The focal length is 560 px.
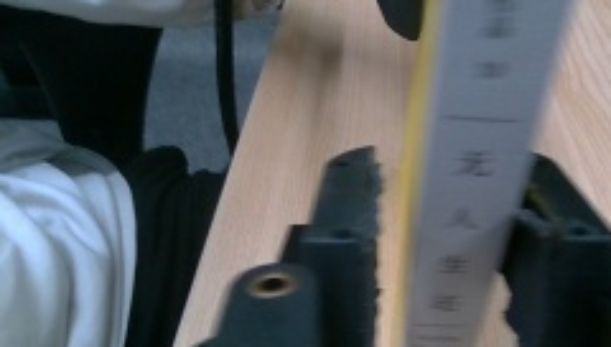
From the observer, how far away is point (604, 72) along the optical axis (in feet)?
1.050

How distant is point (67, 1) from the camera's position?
0.359 m

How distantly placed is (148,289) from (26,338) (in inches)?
2.39

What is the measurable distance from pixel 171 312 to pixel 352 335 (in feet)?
0.750

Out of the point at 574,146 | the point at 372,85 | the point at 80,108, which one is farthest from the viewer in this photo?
the point at 80,108

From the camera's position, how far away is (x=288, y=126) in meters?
0.291

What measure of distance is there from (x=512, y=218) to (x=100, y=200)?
0.300 meters

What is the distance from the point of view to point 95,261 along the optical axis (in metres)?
0.292

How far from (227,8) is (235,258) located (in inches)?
6.14

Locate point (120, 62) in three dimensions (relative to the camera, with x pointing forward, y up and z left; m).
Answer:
(0.448, 0.086, 0.139)

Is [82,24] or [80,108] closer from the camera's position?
[82,24]

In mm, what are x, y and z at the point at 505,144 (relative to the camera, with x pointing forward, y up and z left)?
(90, 5, -34)

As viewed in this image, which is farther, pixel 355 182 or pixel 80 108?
pixel 80 108

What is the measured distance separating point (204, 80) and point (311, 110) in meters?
1.164

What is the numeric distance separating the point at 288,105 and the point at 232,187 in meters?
0.067

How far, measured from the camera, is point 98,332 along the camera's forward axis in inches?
10.56

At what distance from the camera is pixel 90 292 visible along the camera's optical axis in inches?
10.99

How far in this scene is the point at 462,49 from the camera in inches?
3.20

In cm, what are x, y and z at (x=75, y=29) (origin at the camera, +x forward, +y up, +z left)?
(41.4, 10.2, 15.9)

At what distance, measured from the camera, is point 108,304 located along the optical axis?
28.0 centimetres

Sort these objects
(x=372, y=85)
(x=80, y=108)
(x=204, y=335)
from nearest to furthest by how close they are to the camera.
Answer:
(x=204, y=335) → (x=372, y=85) → (x=80, y=108)

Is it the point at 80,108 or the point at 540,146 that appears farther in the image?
the point at 80,108

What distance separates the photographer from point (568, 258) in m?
0.071
